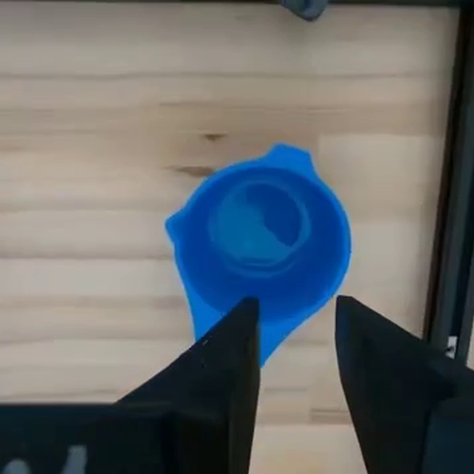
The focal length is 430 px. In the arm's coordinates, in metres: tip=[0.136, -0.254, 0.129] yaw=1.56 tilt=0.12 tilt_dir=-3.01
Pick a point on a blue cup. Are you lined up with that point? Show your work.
Blue cup: pixel (257, 229)
Going straight down, the gripper lands at: (282, 211)
Error right in the picture ≈ -0.015 m
Error up in the picture ≈ -0.011 m
Picture right, in the arm's axes = (cos(yaw), sin(yaw)) = (cos(1.56), sin(1.56)) = (0.011, 1.000)
Picture up, in the arm's axes = (-sin(yaw), cos(yaw)) = (-1.000, 0.011)
Move = error right * picture right + error up * picture up = -0.015 * (0.011, 1.000) + (-0.011) * (-1.000, 0.011) = (0.011, -0.015) m
Target = tip + move = (0.136, -0.254) + (0.011, -0.015) = (0.147, -0.269) m
Length of the move = sqrt(0.011^2 + (-0.015)^2) = 0.019 m
Lined up (within 0.02 m)? 0.019 < 0.02, so yes
